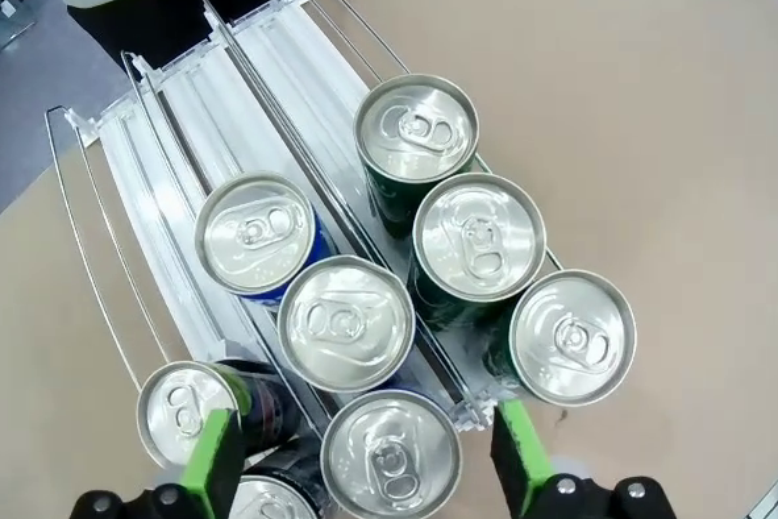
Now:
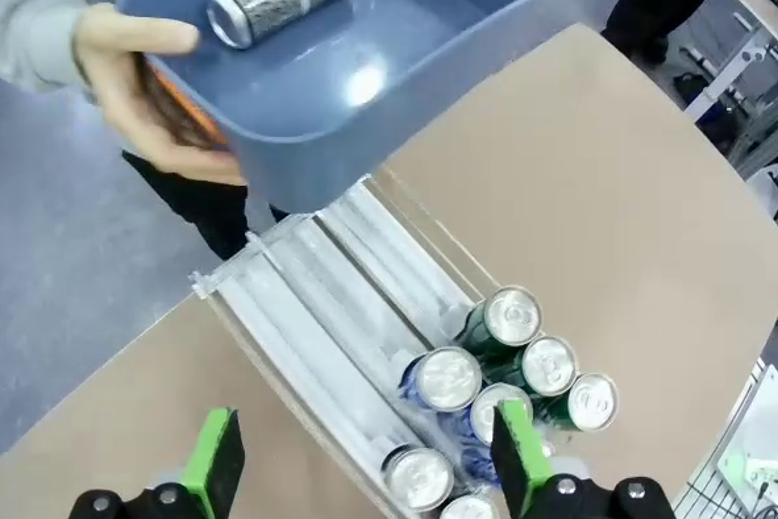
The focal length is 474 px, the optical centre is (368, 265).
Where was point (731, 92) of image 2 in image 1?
out of view
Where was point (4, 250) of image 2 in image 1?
[38, 153]
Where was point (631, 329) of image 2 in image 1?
[694, 252]
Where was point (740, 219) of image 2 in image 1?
out of view
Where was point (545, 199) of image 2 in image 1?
[570, 42]
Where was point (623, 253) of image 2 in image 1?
[690, 135]
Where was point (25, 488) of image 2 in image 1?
out of view
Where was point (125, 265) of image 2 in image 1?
hidden
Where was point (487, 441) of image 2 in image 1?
[303, 373]
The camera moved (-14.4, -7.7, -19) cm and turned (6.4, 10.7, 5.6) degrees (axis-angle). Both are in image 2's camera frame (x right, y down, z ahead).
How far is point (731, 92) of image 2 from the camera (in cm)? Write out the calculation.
Same point in image 1: out of view, so can't triangulate
Depth ≈ 188.0 cm
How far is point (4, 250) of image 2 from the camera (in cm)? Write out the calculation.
Same point in image 1: (38, 153)
Lens distortion: too large to triangulate
Depth ≈ 138.5 cm
